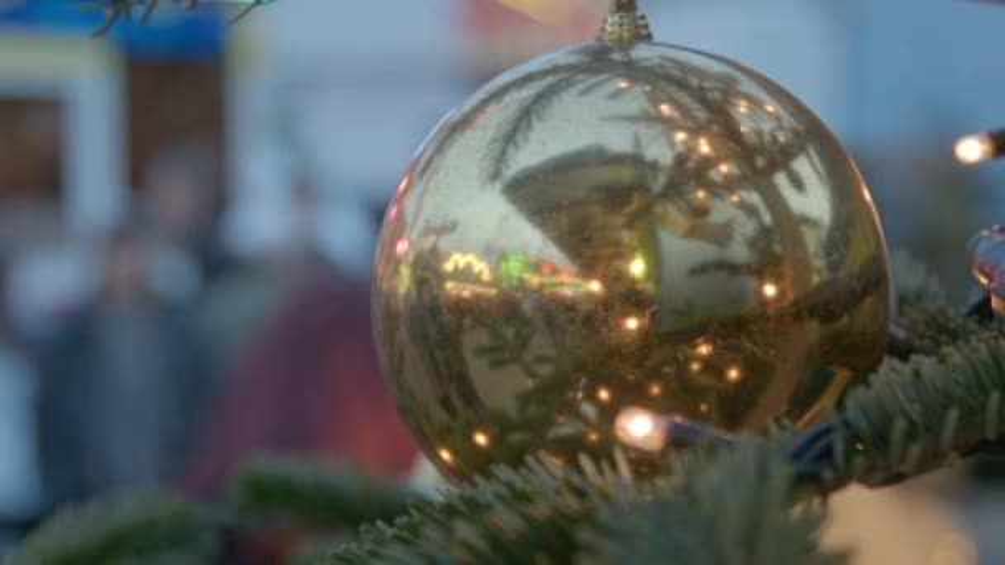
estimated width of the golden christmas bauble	79 millimetres
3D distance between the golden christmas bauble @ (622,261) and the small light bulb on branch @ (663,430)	35 millimetres
